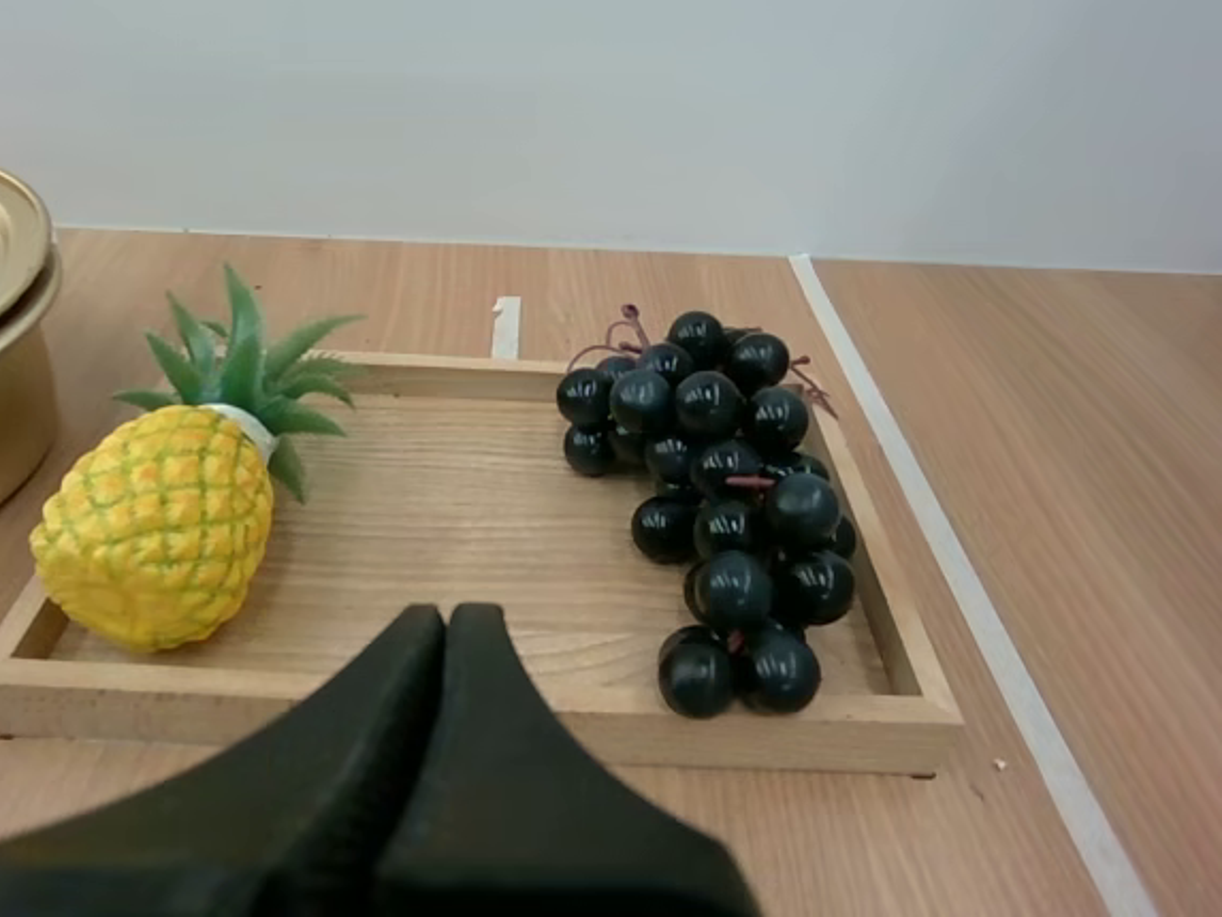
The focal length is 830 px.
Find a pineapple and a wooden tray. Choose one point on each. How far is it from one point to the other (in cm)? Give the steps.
Pineapple: pixel (152, 532), depth: about 20.6 cm
Wooden tray: pixel (446, 502), depth: about 29.3 cm
Difference across the image: about 6.4 cm
Depth difference = 29.3 - 20.6 = 8.7 cm
Straight-line distance = sqrt(difference across the image^2 + depth difference^2) = sqrt(6.4^2 + 8.7^2) = 10.8 cm
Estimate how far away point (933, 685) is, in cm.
22.2
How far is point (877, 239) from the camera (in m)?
0.467
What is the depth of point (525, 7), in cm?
39.5
